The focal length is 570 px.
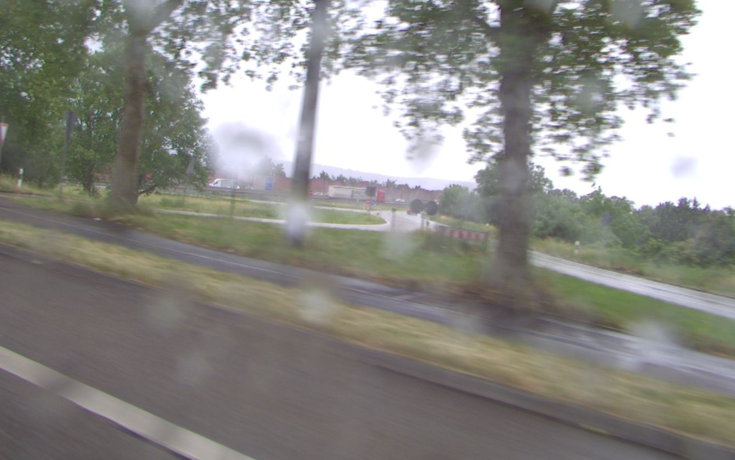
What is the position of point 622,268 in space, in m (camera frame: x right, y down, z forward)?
(12.90, 1.85, 28.95)

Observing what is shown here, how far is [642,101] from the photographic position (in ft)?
43.6

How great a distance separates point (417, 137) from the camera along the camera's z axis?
14168mm

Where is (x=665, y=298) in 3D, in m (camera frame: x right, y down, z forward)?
(7.60, 1.65, 14.65)

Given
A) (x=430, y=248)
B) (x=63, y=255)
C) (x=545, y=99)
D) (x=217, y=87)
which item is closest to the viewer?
(x=63, y=255)

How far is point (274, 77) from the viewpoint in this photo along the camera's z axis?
64.4ft

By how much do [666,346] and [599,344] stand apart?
144 cm

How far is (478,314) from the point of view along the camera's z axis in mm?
8529

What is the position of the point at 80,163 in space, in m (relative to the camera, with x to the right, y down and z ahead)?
(-38.77, -8.65, 75.64)

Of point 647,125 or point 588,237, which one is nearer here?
point 647,125

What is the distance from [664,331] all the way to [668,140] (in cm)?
563

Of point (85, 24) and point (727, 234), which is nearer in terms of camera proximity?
point (85, 24)

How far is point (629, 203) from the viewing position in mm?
55571

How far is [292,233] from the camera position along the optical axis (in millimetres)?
14460

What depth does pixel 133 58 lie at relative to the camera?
15.3 m

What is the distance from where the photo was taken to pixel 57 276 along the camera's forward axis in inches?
299

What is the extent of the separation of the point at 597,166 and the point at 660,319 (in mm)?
3564

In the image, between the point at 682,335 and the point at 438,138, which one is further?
the point at 438,138

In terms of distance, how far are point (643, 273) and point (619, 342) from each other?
22.4 m

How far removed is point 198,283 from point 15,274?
243 centimetres

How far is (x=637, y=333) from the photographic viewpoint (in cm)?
869

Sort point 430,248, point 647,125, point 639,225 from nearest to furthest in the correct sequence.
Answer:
point 647,125 → point 430,248 → point 639,225

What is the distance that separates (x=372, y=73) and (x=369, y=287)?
3.53 metres
